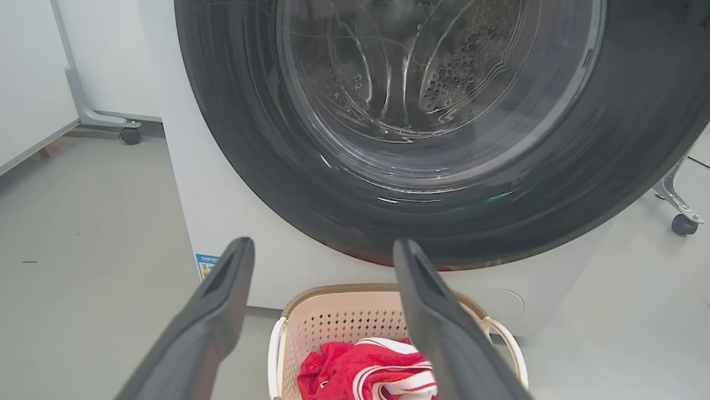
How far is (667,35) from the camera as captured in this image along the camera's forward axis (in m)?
0.299

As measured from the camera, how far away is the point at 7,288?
1.914ft

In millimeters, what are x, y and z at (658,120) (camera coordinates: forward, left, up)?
(329, -275, 72)

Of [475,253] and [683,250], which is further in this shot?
[683,250]

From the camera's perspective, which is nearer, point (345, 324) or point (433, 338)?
point (433, 338)

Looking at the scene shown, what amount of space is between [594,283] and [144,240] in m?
0.969

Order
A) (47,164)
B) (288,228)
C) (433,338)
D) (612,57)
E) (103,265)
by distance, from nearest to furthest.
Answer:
(433,338) → (612,57) → (288,228) → (103,265) → (47,164)

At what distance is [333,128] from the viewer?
41.4 centimetres

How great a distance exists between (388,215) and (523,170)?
152 millimetres

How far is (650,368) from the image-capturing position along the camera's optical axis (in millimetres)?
590

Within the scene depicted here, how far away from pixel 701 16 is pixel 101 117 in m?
1.342

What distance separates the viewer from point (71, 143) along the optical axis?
1.083 m

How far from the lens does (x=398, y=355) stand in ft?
1.426

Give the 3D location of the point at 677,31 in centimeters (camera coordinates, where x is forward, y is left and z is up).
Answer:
(29.5, -26.3, 13.8)

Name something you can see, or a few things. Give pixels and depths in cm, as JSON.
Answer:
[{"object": "washing machine door", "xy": [645, 118], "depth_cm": 33.4}]

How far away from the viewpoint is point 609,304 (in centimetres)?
70.9

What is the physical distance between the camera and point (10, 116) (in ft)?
2.509

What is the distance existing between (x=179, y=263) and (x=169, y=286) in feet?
0.211
